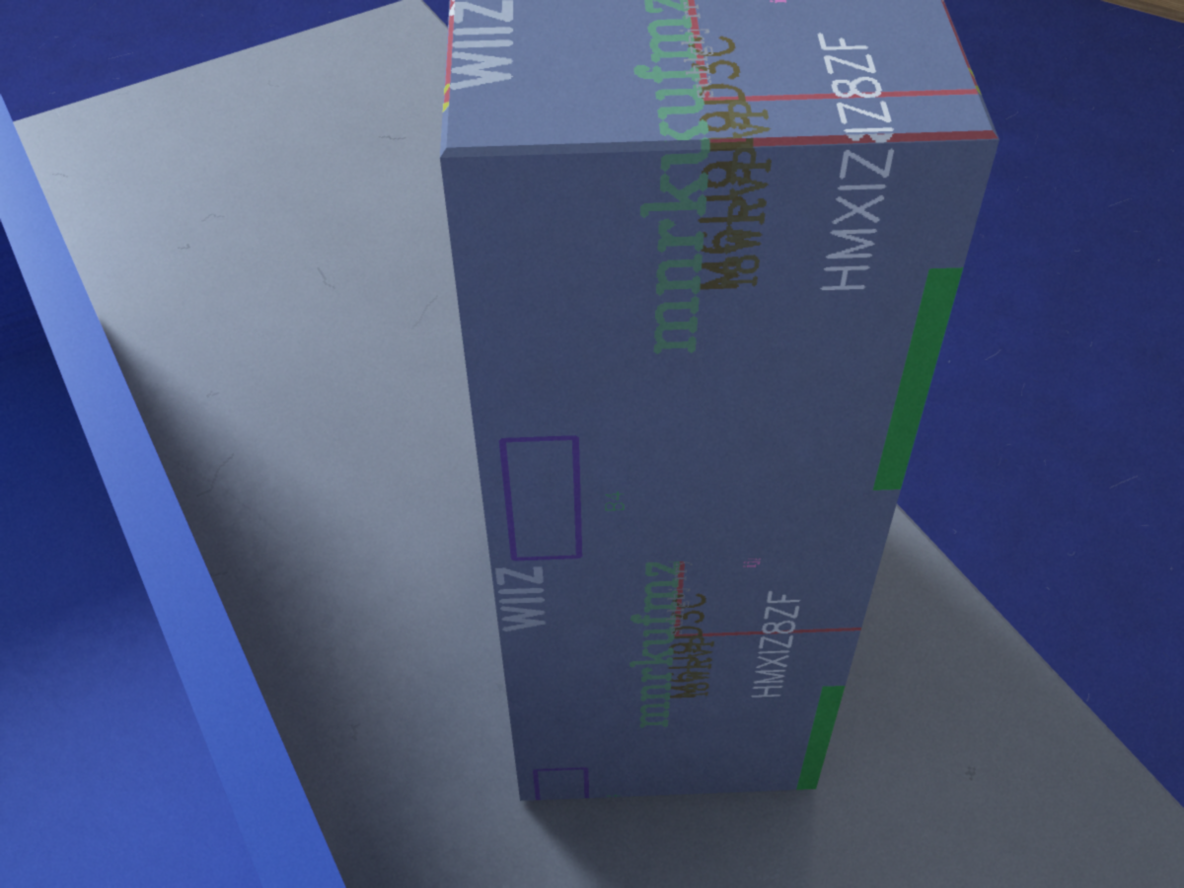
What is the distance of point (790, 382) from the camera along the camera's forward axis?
0.176 meters

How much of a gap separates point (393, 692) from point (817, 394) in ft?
0.499

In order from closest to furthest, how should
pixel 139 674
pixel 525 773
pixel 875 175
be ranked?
pixel 875 175
pixel 525 773
pixel 139 674

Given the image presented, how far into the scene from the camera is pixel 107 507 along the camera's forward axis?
1.063 feet

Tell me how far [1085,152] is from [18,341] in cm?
149.4

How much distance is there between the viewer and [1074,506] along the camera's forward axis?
1.235 metres

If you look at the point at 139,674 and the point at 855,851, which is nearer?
the point at 855,851

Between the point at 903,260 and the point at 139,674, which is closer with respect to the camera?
the point at 903,260

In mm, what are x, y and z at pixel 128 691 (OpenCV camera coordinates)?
(-105, 56, 290)

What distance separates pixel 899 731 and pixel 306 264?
8.66 inches

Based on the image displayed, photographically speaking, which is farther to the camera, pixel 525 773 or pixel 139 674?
pixel 139 674

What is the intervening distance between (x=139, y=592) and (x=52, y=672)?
26mm

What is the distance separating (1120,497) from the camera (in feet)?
4.073

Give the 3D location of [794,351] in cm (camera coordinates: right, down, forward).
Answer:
(2.7, -1.2, 17.1)

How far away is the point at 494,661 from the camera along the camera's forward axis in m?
0.298

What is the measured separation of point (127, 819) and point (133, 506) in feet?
0.259

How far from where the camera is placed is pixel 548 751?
25.7cm

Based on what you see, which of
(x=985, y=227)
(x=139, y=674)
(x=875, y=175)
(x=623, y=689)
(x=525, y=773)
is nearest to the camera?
(x=875, y=175)

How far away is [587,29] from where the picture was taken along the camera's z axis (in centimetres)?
16.0

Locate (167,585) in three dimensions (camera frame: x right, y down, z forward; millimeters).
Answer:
(-74, 25, 222)

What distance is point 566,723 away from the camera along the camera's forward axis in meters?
0.249

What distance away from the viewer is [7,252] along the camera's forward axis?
0.335 meters

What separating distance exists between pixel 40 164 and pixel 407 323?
148 mm
